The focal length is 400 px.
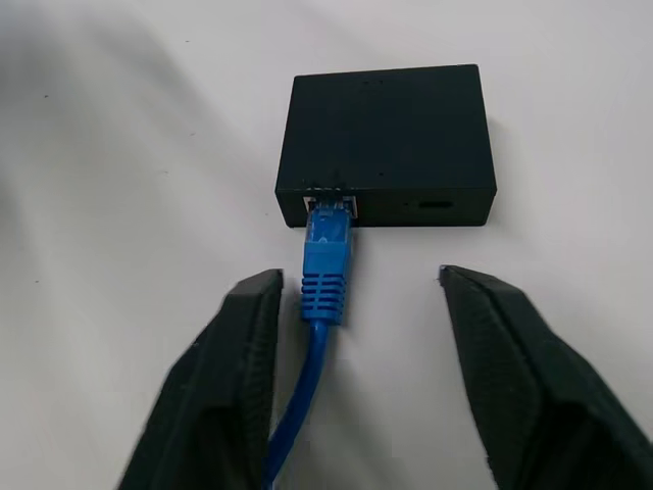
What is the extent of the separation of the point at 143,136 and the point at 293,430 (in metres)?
0.112

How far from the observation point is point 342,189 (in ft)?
0.337

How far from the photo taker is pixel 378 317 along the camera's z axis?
10.1 centimetres

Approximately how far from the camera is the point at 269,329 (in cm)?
8.5

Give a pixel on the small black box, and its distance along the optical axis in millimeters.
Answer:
(388,138), 107 millimeters

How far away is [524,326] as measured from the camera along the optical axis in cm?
6.8

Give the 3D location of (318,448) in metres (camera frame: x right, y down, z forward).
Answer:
(-0.001, 0.045, 0.088)

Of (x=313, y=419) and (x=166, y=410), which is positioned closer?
(x=166, y=410)

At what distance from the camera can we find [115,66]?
0.543 ft

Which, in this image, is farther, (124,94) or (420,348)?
(124,94)

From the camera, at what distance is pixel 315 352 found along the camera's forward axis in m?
0.092

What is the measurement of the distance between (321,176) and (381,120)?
0.023 meters

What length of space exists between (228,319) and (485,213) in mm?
70

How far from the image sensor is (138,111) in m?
0.150

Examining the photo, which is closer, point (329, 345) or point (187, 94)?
point (329, 345)

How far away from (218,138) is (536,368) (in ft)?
0.377

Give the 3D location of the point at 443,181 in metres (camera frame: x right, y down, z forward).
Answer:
(0.028, -0.015, 0.098)

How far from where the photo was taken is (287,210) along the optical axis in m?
0.108
